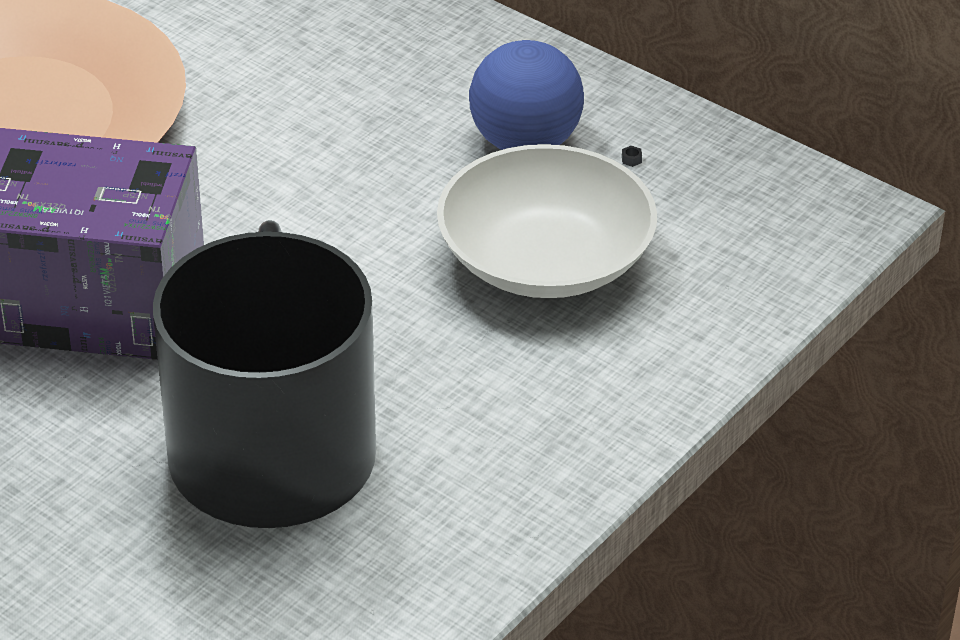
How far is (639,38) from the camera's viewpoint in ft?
4.77

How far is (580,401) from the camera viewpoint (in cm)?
118.9

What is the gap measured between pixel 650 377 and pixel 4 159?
1.014 feet

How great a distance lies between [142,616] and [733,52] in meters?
0.50

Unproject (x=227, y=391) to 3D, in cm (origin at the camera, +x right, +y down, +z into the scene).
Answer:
(-10.3, 2.9, 107.8)

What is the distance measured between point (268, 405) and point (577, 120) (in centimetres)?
28.9

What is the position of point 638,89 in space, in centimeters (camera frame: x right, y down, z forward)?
(8.1, -11.8, 136.0)

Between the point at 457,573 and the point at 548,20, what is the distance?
47.4cm

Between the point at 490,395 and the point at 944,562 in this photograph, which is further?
the point at 944,562

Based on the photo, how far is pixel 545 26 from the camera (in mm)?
1399

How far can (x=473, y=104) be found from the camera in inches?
51.04

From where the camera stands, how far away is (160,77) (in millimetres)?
1338

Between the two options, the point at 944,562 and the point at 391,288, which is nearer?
the point at 391,288

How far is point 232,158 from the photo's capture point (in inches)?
51.77

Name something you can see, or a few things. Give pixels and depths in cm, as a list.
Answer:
- ball [526, 95]: 127.9 cm
- nut [629, 153]: 131.8 cm

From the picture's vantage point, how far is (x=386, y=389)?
3.915 feet

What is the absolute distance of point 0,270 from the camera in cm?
118.2

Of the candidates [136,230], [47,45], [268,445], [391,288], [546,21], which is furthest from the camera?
[546,21]
